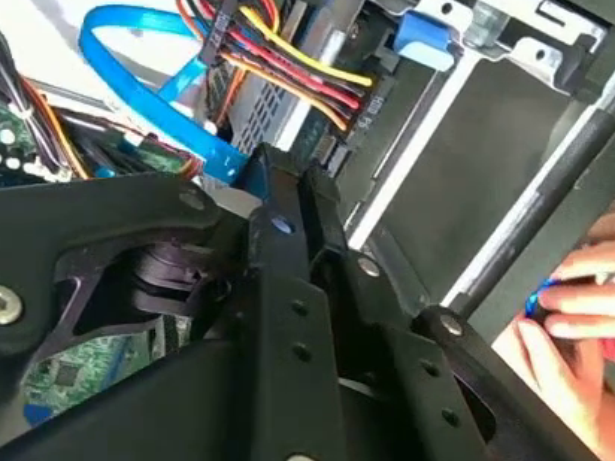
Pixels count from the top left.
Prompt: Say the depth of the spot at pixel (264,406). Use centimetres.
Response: 6.9 centimetres

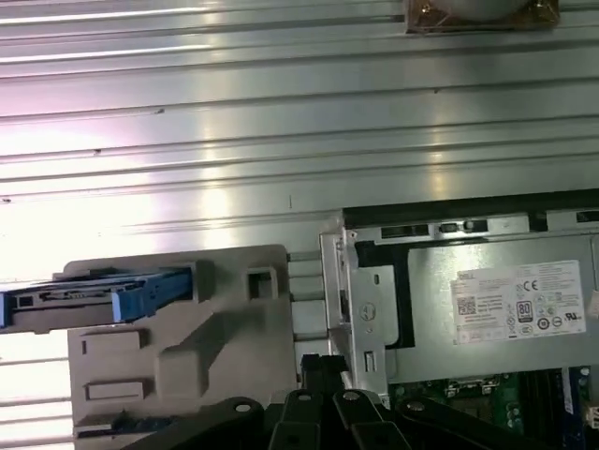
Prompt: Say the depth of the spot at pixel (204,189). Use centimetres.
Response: 37.5 centimetres

